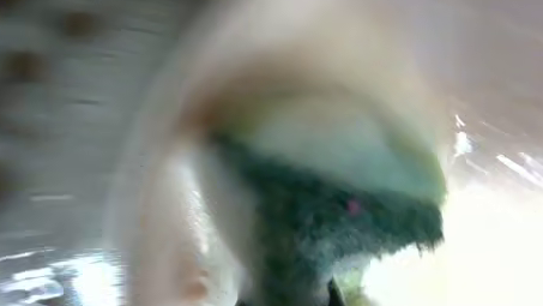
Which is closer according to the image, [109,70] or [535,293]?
[109,70]

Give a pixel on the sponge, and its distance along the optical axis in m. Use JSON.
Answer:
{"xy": [329, 204], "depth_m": 0.083}

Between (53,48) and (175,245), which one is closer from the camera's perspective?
(53,48)

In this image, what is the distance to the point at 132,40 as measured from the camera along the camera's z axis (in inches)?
2.89

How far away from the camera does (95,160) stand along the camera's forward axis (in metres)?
0.084

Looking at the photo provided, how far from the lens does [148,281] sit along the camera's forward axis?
0.101m

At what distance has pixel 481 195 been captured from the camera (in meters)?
0.090

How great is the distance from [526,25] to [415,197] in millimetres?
43

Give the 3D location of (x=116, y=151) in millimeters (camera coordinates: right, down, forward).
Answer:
(-32, 0, 83)

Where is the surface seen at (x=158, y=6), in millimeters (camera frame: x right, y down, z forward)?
(-20, -27, 71)

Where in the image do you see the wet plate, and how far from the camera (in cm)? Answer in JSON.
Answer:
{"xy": [534, 235], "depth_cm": 9.5}

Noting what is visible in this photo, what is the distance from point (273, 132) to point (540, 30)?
58mm

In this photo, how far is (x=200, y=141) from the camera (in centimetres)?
8.4

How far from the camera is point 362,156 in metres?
0.084

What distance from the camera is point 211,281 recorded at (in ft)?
0.327

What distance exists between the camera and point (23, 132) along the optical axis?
8.2 centimetres

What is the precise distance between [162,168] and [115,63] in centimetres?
2.4

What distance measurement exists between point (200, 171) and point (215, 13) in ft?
0.110
